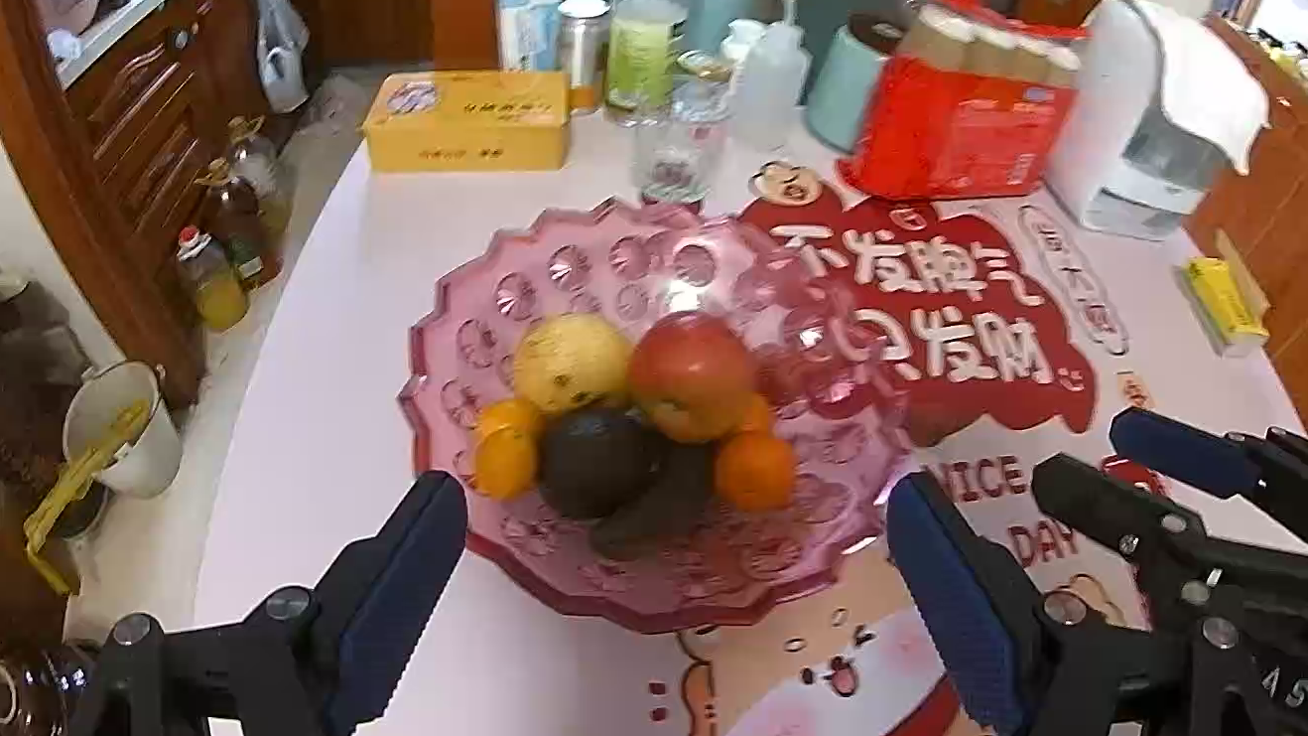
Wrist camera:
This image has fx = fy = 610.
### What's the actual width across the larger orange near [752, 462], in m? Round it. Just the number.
0.04

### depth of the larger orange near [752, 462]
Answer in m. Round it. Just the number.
0.31

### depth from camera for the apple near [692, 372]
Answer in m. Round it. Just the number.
0.30

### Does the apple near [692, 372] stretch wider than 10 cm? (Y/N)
N

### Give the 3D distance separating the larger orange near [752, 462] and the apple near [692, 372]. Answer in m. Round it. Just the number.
0.06

